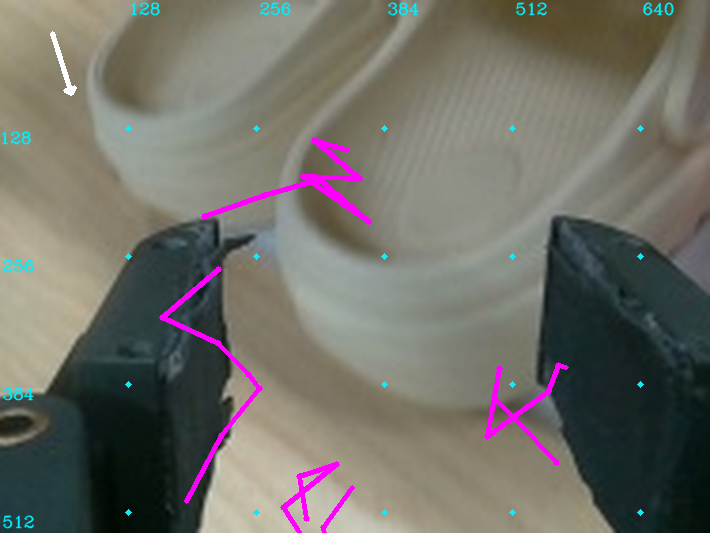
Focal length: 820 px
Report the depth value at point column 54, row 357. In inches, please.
10.7 inches or so.
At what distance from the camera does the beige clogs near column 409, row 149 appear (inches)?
The camera is 9.0 inches from the beige clogs near column 409, row 149.
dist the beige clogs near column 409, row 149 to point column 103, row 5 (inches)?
~9.4 inches
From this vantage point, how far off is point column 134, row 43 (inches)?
About 10.6 inches.
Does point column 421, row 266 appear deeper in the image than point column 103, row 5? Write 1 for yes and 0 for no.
0
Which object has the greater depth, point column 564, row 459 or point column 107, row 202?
I'd go with point column 107, row 202.
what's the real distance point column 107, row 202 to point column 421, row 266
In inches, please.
Best guess: 6.8 inches.
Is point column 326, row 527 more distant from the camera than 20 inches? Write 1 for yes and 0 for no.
0
